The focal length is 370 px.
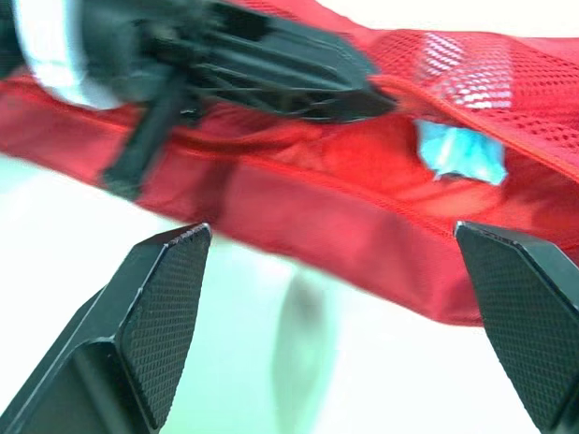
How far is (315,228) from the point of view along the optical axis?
0.517 ft

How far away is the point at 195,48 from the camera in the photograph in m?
0.12

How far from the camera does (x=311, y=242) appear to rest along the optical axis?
0.16 metres

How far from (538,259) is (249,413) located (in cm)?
10.4

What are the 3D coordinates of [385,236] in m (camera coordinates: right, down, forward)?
(0.038, 0.008, 0.146)

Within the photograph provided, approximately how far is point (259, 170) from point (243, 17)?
6.5 cm

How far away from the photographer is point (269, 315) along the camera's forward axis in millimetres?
145

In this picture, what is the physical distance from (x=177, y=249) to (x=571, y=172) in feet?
0.44

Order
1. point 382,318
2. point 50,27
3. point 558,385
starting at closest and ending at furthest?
point 558,385 < point 50,27 < point 382,318

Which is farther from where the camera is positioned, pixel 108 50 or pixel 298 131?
pixel 298 131

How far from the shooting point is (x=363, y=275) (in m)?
0.15

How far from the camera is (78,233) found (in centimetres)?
17.3

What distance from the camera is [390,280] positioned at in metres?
0.15

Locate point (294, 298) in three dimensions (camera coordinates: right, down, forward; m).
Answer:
(0.002, 0.033, 0.148)

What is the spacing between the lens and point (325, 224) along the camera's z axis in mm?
156

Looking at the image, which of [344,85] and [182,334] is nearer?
[182,334]

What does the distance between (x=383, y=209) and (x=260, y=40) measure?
79 mm

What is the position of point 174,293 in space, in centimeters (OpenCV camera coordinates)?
(-2.4, 1.6, 7.6)

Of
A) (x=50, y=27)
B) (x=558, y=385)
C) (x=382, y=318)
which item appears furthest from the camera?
(x=382, y=318)

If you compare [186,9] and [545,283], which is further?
[186,9]

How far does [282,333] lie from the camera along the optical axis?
5.55 inches

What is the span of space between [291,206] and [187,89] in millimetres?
64

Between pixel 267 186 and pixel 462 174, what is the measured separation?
88 mm
